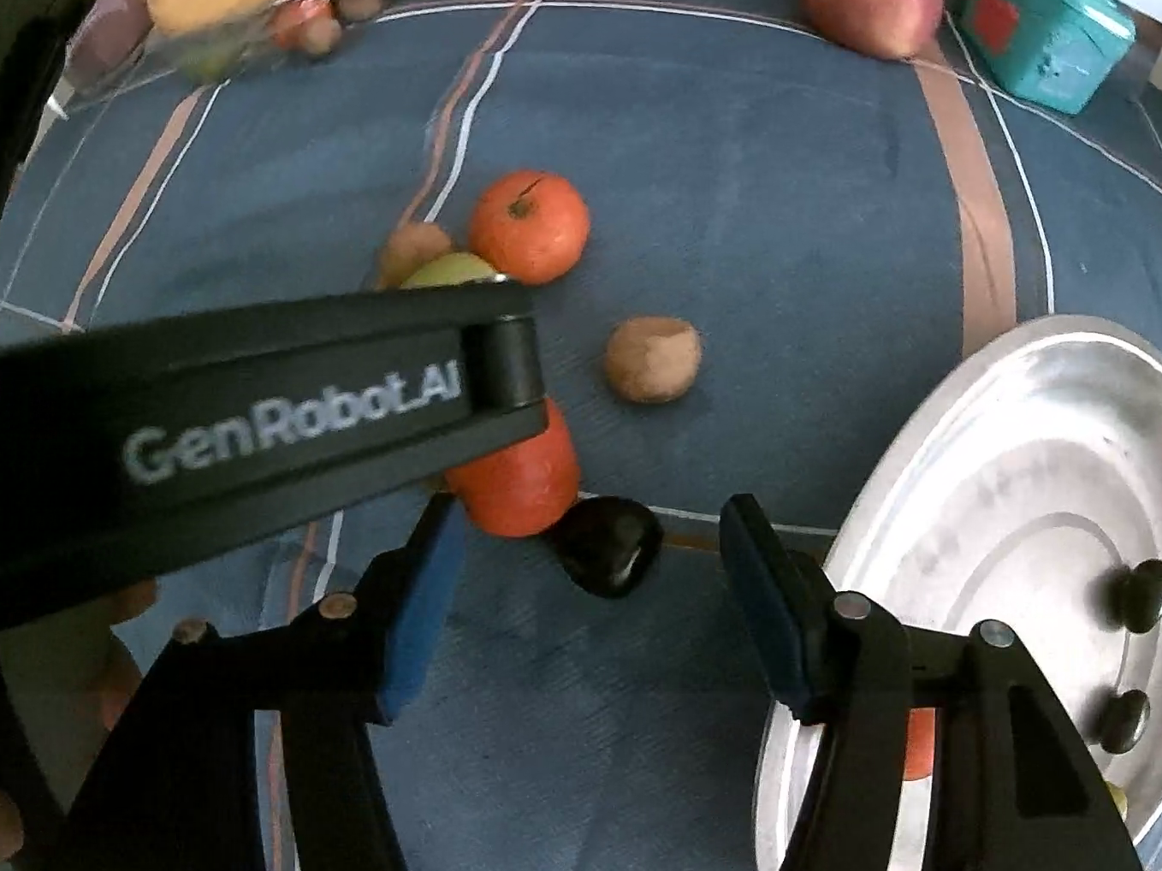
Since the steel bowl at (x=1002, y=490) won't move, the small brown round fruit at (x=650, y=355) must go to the right in the image to meet it.
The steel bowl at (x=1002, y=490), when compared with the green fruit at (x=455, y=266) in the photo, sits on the right.
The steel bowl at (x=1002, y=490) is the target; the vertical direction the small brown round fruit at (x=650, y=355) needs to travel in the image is down.
